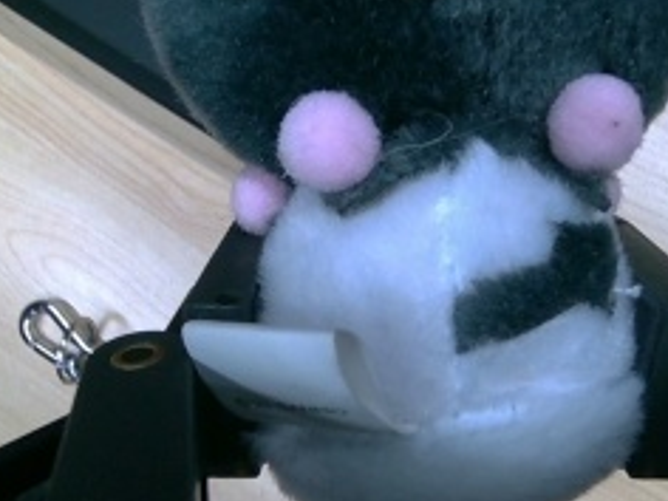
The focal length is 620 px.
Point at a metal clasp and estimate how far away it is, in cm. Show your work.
Position in the image: (66, 349)
Edge pixels: (41, 354), (81, 314)
Apparent size = sqrt((81 - 41)**2 + (354 - 314)**2) = 57 px
Real size ~ 2.6 cm
Distance from the camera = focal length * real size / apparent size = 620 * 2.6 / 57 = 28.3 cm
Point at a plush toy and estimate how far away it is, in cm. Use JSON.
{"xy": [423, 41], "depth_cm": 6.9}
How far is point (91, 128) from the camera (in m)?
0.289
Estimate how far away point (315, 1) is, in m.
0.069
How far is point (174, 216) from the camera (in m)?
0.284
